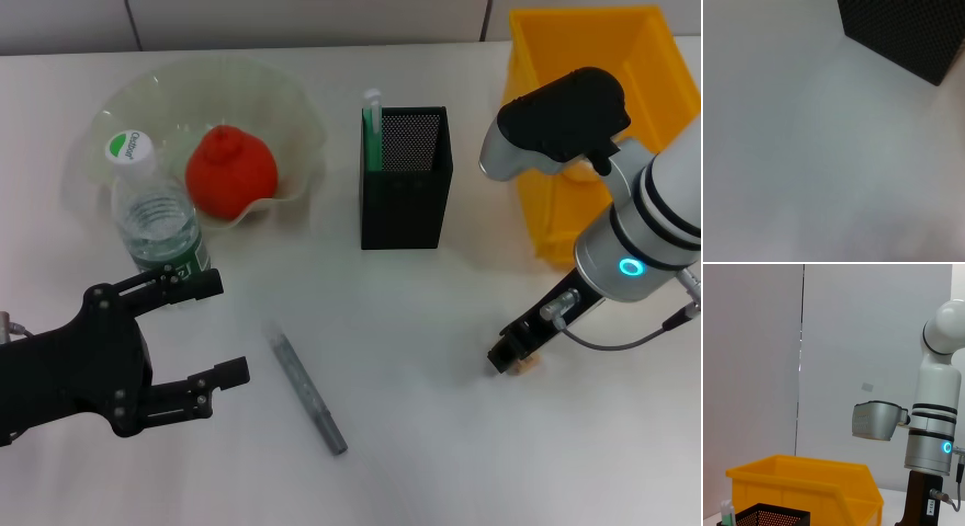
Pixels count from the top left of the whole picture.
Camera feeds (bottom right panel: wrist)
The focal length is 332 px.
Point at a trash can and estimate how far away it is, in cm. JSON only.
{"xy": [800, 482], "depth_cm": 46.9}
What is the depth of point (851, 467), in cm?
57.8
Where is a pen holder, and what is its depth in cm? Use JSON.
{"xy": [767, 515], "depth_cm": 40.0}
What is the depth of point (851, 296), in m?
0.899
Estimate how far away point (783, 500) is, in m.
0.483
